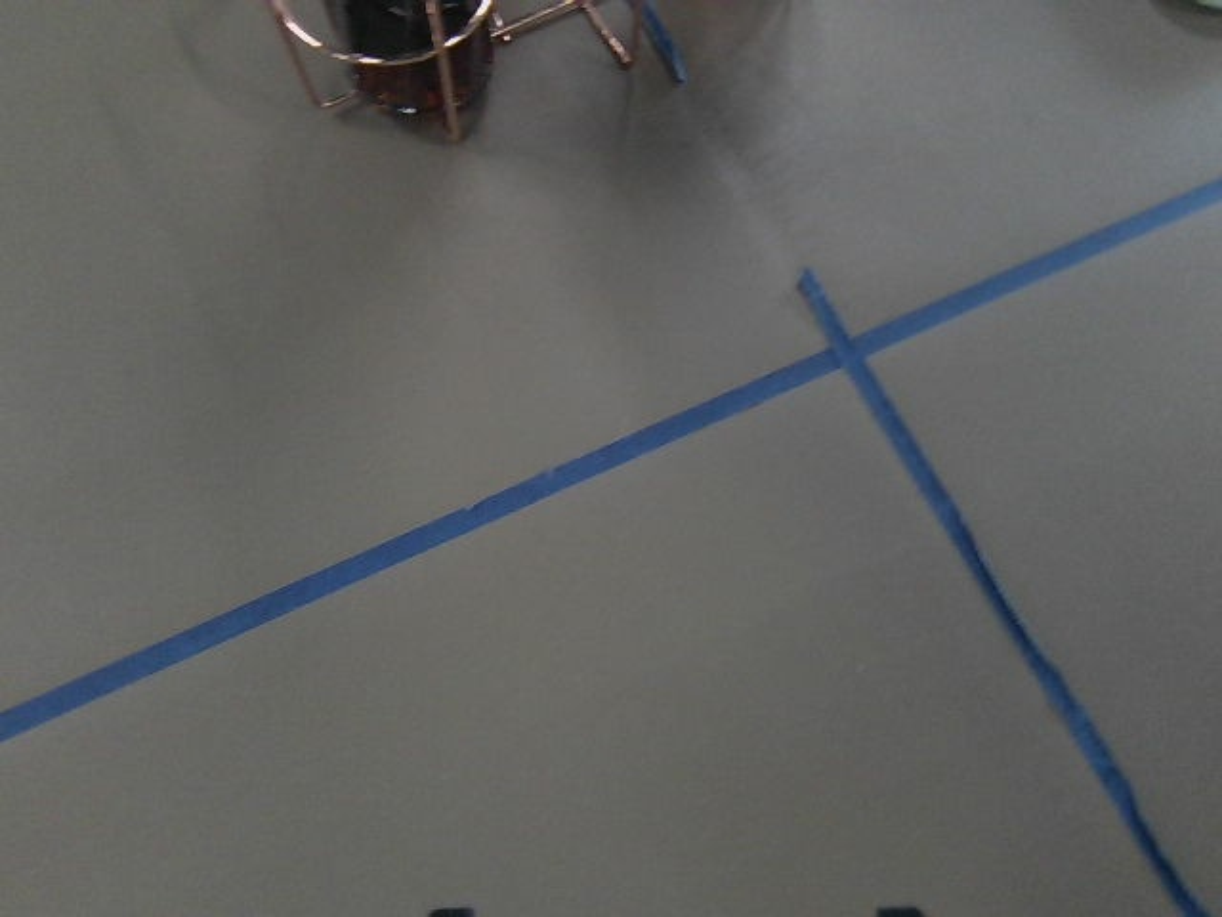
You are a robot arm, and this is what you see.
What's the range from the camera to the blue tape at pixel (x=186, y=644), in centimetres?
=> approx. 32 centimetres
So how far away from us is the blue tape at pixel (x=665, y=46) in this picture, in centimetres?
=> approx. 41 centimetres
